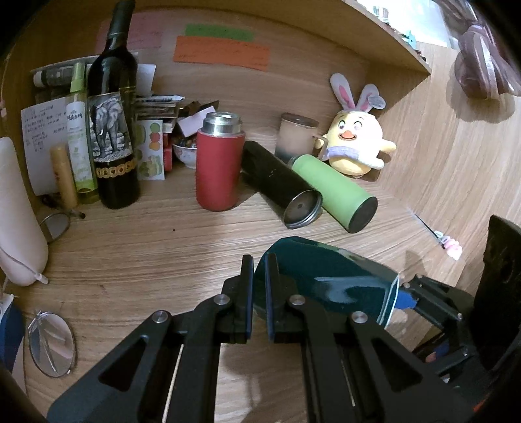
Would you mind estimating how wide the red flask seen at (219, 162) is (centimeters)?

5.8 cm

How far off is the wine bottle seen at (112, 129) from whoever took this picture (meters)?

0.177 m

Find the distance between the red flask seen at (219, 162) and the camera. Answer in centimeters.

23.3 cm

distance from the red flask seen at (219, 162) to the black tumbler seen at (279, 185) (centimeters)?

8.4 cm

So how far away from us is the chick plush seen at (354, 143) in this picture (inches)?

16.6 in

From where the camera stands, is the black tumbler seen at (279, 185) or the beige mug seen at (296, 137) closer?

the black tumbler

